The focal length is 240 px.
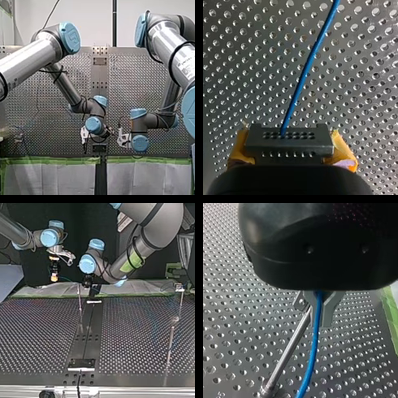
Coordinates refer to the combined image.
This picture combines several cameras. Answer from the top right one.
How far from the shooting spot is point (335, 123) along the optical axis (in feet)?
1.255

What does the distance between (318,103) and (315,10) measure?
0.133 m

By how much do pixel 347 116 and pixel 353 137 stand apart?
0.142ft

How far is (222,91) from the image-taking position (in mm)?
381

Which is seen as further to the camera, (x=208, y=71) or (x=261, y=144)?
(x=208, y=71)

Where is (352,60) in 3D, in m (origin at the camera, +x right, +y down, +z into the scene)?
(0.068, -0.048, 0.325)

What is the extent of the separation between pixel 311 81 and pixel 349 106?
0.068m

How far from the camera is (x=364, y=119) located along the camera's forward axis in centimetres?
37.2

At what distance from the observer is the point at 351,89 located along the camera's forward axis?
0.348m

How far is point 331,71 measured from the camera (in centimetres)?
33.9

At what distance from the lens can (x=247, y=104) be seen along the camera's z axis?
388 millimetres

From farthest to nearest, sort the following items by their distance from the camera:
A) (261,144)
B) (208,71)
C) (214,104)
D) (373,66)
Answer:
(214,104), (208,71), (373,66), (261,144)

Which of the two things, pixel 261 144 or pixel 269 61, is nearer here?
pixel 261 144

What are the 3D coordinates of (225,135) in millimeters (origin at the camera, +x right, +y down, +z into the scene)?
(-134, 67, 426)

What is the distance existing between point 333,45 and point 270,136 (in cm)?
22.4

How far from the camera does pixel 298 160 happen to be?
4.42 inches

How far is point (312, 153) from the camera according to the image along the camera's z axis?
0.368 ft
